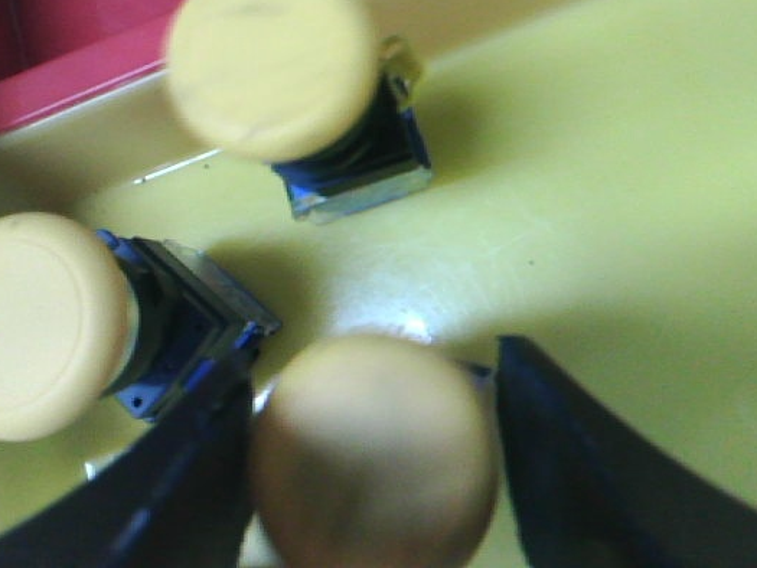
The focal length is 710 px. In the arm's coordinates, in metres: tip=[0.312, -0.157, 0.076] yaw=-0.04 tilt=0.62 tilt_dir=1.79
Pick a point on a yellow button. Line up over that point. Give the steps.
Yellow button: at (374, 450)
Spot straight below the gripper: (387, 400)
Gap right in the image ≈ 0.002 m
Gap up in the image ≈ -0.006 m
Image right, in the arm's axes = (cos(yaw), sin(yaw)) = (cos(-0.04), sin(-0.04)) = (0.999, -0.040)
Image up, in the arm's axes = (-sin(yaw), cos(yaw)) = (0.040, 0.999)
Move = gap right · image right + gap up · image up = 0.002 · (0.999, -0.040) + (-0.006) · (0.040, 0.999) = (0.002, -0.006) m
Goal = tip + move = (0.312, -0.157) + (0.002, -0.006) = (0.314, -0.163) m
Length of the move = √(0.002² + (-0.006)²) = 0.006 m
Lined up to begin with (within 0.02 m)? 0.006 < 0.02, so yes
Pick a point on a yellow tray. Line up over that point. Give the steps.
Yellow tray: at (662, 192)
Spot straight below the gripper: (387, 400)
Gap right in the image ≈ 0.059 m
Gap up in the image ≈ 0.047 m
Image right, in the arm's axes = (cos(yaw), sin(yaw)) = (cos(-0.04), sin(-0.04)) = (0.999, -0.040)
Image up, in the arm's axes = (-sin(yaw), cos(yaw)) = (0.040, 0.999)
Move = gap right · image right + gap up · image up = 0.059 · (0.999, -0.040) + 0.047 · (0.040, 0.999) = (0.061, 0.045) m
Goal = tip + move = (0.312, -0.157) + (0.061, 0.045) = (0.373, -0.112) m
Length of the move = √(0.061² + 0.045²) = 0.076 m
Lined up to begin with (within 0.02 m)? 0.076 ≥ 0.02, so no
